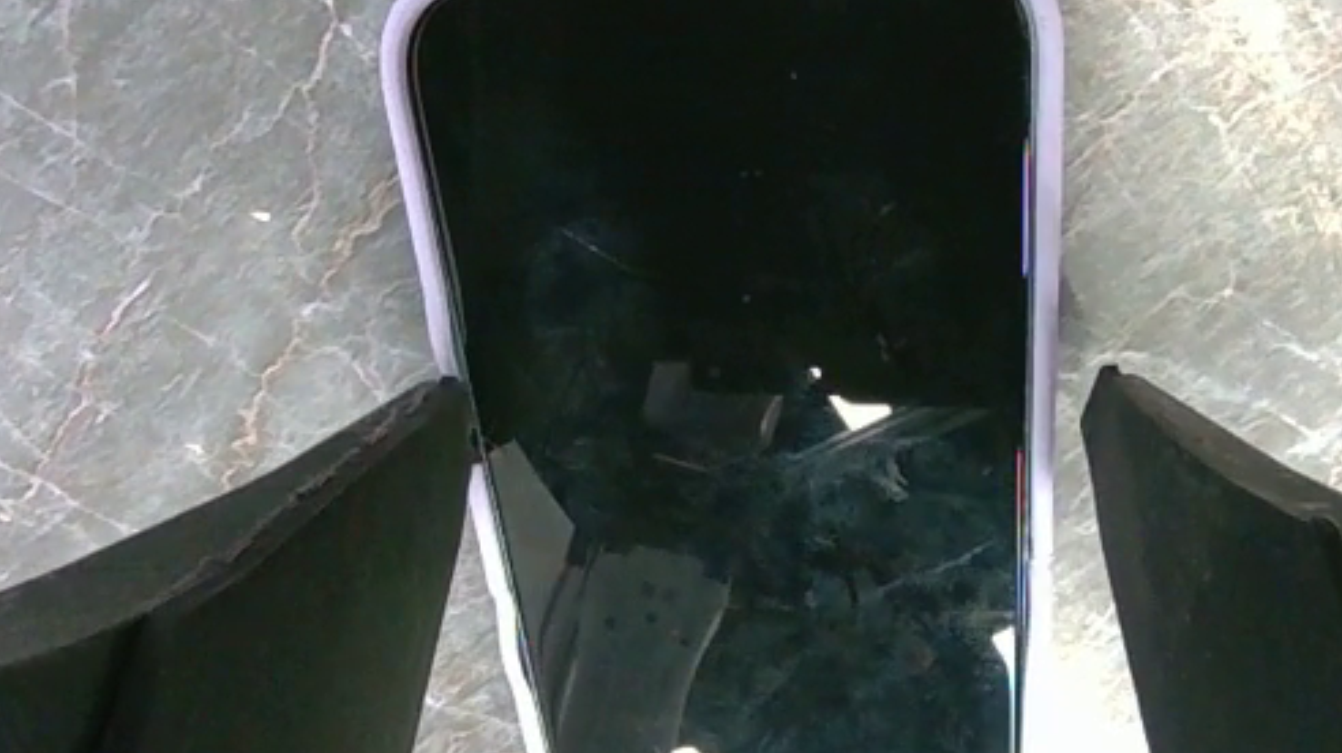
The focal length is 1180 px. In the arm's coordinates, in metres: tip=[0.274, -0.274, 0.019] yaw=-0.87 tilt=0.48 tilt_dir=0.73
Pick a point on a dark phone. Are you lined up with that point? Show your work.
Dark phone: at (729, 132)
Where the gripper would land: (780, 387)
Gap right in the image: about -0.006 m
Gap up in the image: about 0.035 m
Image right, in the arm's axes = (cos(yaw), sin(yaw)) = (cos(-0.87), sin(-0.87)) = (0.645, -0.764)
Image up, in the arm's axes = (-sin(yaw), cos(yaw)) = (0.764, 0.645)
Move = gap right * image right + gap up * image up = -0.006 * (0.645, -0.764) + 0.035 * (0.764, 0.645) = (0.023, 0.027) m
Target = tip + move = (0.274, -0.274) + (0.023, 0.027) = (0.297, -0.247) m
Length of the move = sqrt(0.023^2 + 0.027^2) = 0.035 m
Lined up (within 0.02 m)? 0.035 >= 0.02, so no
